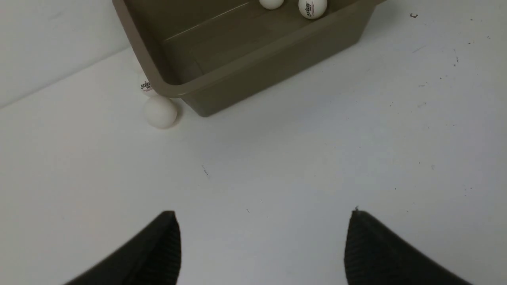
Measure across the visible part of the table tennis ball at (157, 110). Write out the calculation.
Actual size ≈ 4.1 cm
Opposite edges: (144, 105), (176, 118)
Size in the image = √((176 - 144)² + (118 - 105)²) = 35 px
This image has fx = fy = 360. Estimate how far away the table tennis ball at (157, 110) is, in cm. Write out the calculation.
Depth = focal length × actual size / size in the image = 360 × 4.1 / 35 = 42.2 cm
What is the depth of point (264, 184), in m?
0.405
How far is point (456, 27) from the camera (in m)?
0.510
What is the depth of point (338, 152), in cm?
41.9
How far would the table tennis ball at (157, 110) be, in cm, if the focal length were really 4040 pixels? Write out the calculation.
Depth = focal length × actual size / size in the image = 4040 × 4.1 / 35 = 473.3 cm
